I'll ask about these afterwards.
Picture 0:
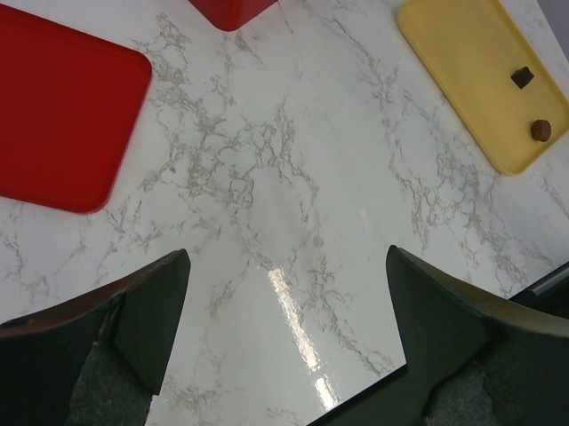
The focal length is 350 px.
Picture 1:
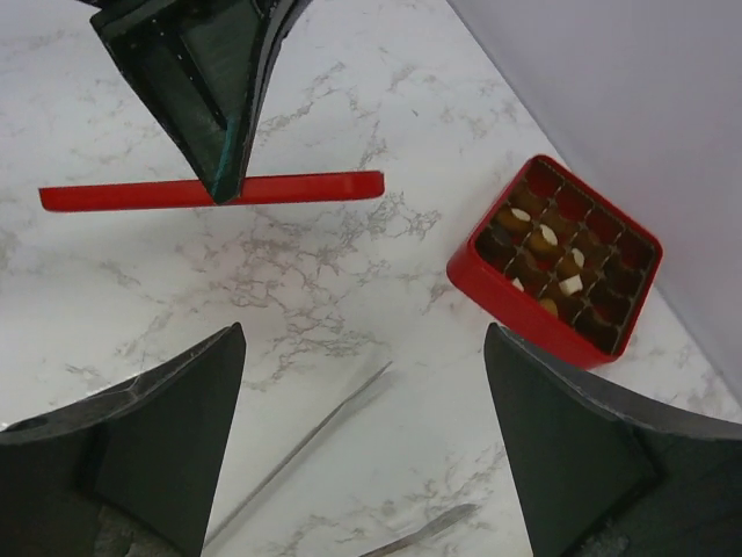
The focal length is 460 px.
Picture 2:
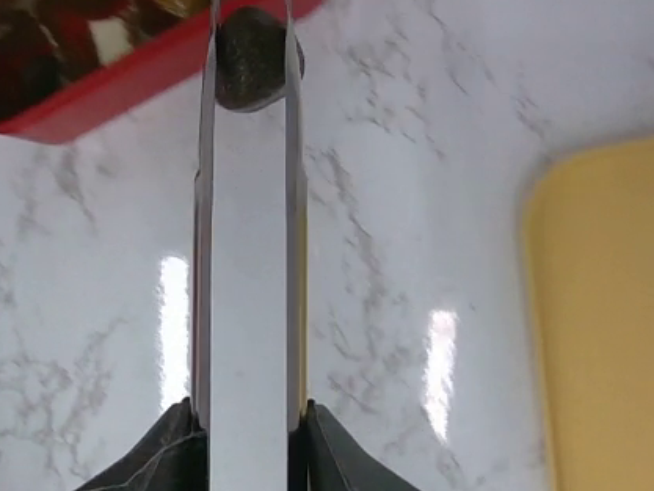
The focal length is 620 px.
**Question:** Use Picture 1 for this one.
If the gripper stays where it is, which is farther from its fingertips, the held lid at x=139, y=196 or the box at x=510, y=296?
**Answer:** box

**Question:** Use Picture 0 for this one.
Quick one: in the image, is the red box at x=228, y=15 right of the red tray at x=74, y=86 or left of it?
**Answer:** right

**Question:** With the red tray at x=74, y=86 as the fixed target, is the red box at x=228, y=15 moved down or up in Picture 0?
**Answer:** down

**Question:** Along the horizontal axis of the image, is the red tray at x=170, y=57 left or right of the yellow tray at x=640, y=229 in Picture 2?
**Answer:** left

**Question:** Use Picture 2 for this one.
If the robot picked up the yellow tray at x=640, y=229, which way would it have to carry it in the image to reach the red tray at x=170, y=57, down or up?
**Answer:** up

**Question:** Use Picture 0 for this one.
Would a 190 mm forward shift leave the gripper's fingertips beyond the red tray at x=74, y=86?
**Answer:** No.

